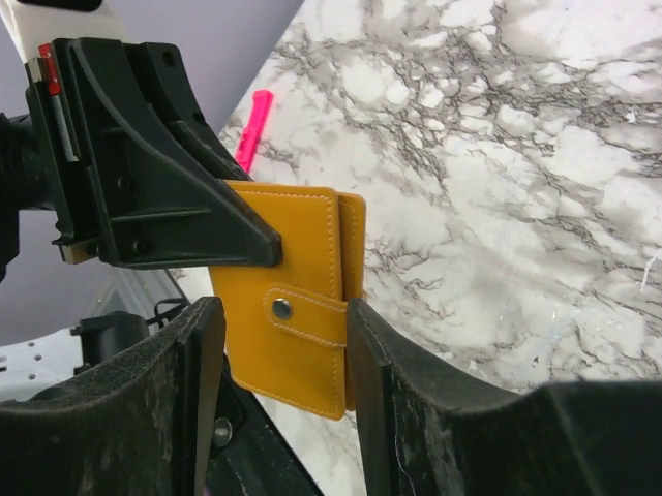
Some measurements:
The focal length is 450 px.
Can you tell how far the point at <34, 281> is from the camera?
[a] 63.8 cm [b] 136.1 cm
[a]
Checking: how far is the point at <338, 401> from the point at <514, 95>?
[a] 33.7 cm [b] 9.2 cm [c] 14.2 cm [d] 21.9 cm
[a]
The point at <338, 401> is how far from the camera?
[a] 19.1 cm [b] 9.2 cm [c] 39.7 cm [d] 4.4 cm
[a]
What's the as-the-crow-flies distance from the point at <152, 138> to the point at <445, 97>?
[a] 34.1 cm [b] 73.2 cm
[a]
